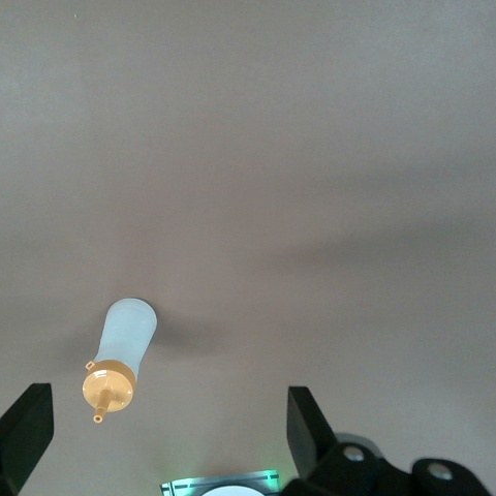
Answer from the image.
Lining my fingers up with the bottle at 120,350 takes a sideways move of 3.0 inches left.
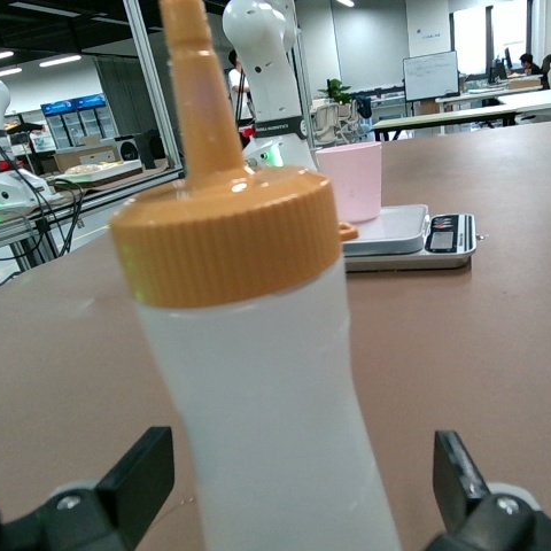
Lining my fingers up with the bottle at 255,380 takes a sideways move of 0.3 inches left.
